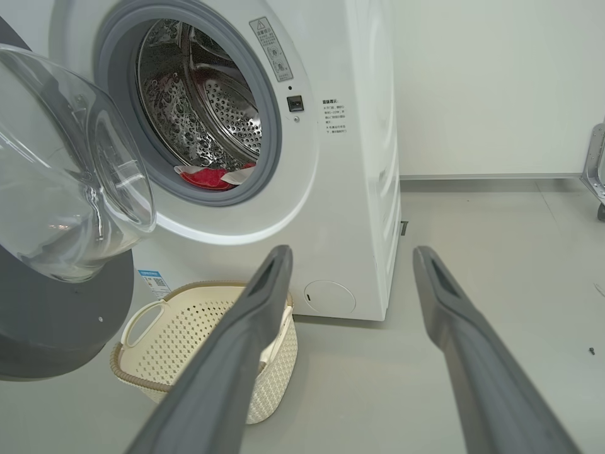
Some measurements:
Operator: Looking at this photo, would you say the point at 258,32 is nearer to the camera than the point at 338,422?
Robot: yes
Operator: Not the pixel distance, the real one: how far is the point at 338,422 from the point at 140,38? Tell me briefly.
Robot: Approximately 71.0 centimetres.
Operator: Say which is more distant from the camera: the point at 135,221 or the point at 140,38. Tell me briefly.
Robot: Looks like the point at 140,38.
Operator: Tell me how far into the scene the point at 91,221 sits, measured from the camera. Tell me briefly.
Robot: Maybe 36.7 centimetres.
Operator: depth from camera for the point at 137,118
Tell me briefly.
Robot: About 60.6 centimetres.
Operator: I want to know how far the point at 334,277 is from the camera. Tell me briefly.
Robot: Close to 58.9 centimetres.
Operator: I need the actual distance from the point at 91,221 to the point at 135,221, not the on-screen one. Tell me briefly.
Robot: Approximately 5.0 centimetres.
